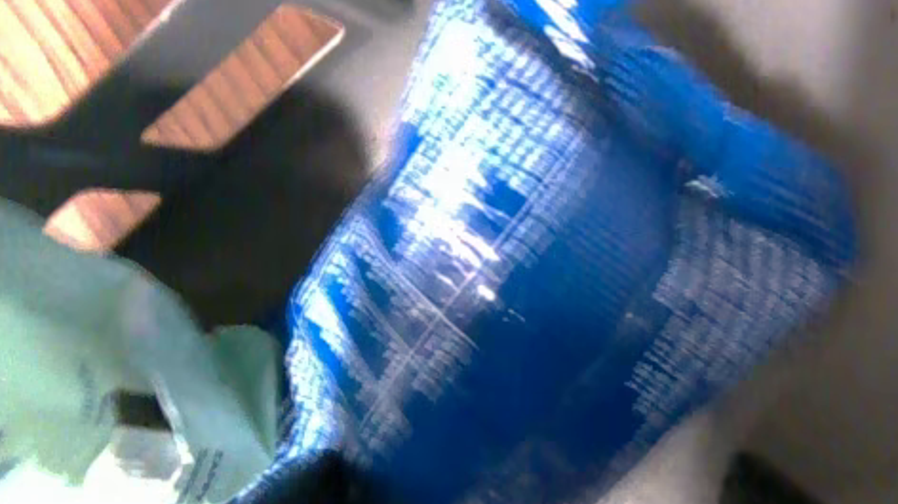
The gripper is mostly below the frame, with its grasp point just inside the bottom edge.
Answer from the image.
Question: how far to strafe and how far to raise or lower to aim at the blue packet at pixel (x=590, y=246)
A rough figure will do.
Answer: right: 8 millimetres, up: 45 millimetres

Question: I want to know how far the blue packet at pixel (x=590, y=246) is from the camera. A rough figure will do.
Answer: 67 millimetres

